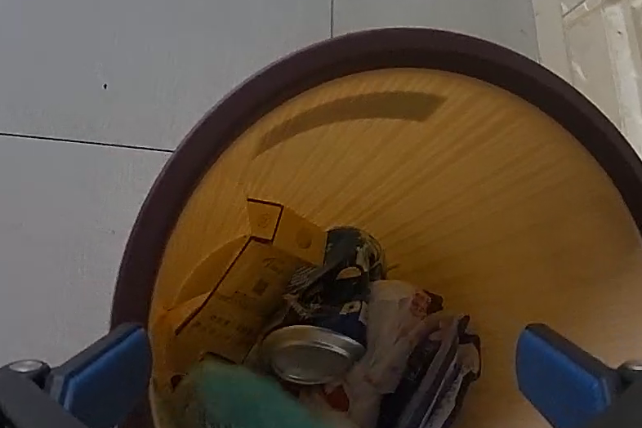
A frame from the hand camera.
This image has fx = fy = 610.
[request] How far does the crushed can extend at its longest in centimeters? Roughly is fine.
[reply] 10 centimeters.
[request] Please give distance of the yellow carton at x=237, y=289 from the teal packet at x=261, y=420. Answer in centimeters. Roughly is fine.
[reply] 8 centimeters.
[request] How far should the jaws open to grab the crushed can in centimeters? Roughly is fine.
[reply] 5 centimeters.
